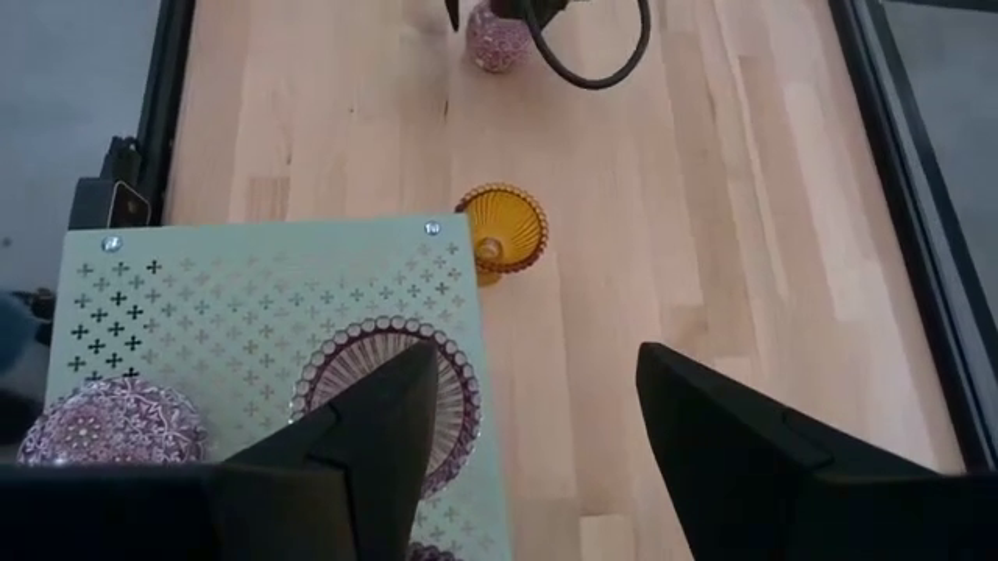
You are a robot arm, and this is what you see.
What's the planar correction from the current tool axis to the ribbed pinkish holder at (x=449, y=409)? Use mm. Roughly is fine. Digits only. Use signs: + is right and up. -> (-29, -59)
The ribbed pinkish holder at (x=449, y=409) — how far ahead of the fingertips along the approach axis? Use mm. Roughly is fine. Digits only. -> 67
